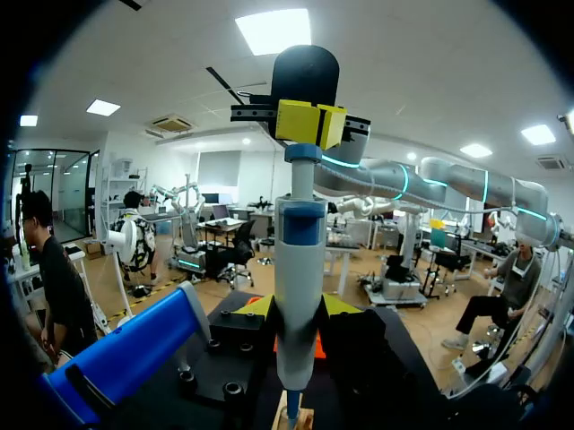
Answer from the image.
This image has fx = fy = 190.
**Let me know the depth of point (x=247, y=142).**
4.46 m

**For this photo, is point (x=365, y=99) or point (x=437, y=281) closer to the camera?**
point (x=365, y=99)

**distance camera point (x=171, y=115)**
2.51 m

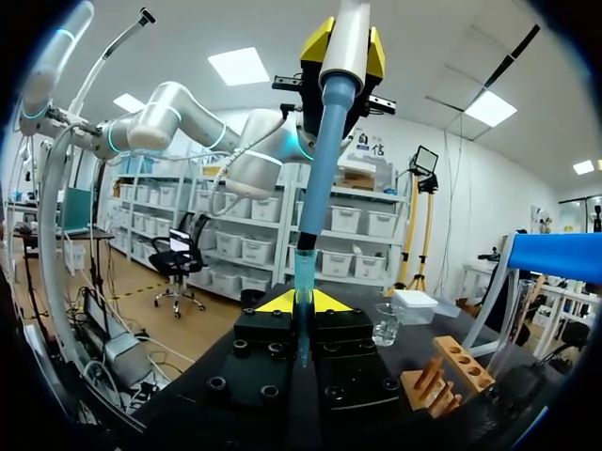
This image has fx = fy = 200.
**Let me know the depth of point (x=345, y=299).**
0.62 m

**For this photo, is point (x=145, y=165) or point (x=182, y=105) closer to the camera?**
point (x=182, y=105)

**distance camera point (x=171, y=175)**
2.10 m

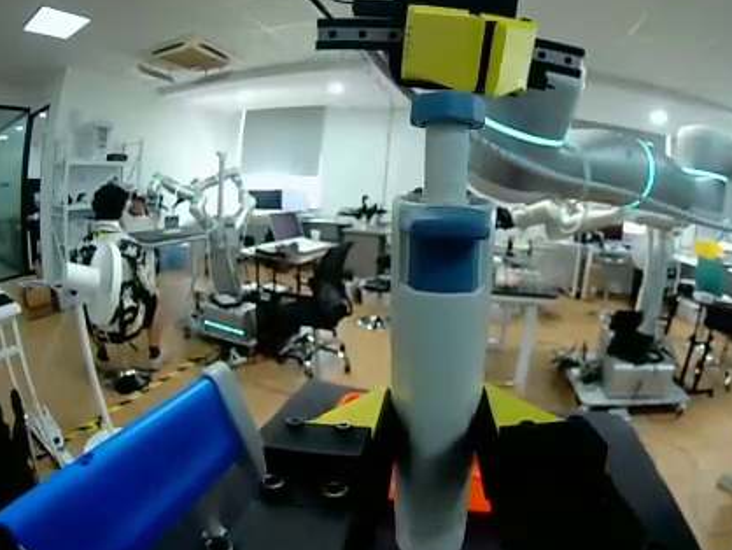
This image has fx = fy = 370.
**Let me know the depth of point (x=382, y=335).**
3.12 m

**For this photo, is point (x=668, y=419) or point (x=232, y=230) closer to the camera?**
point (x=668, y=419)

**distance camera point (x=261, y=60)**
3.58 m

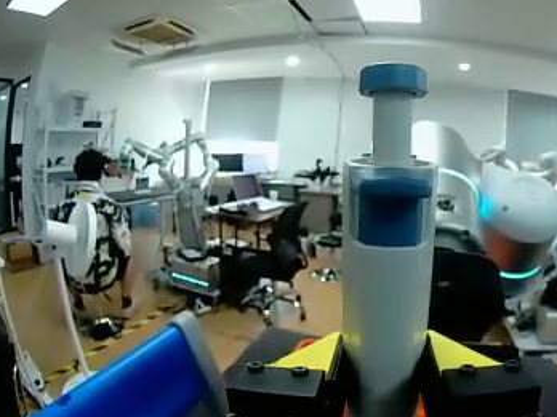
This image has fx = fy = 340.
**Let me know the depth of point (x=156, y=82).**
5.29 m

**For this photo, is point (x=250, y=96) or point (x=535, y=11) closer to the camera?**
point (x=535, y=11)

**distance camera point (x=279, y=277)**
2.36 m

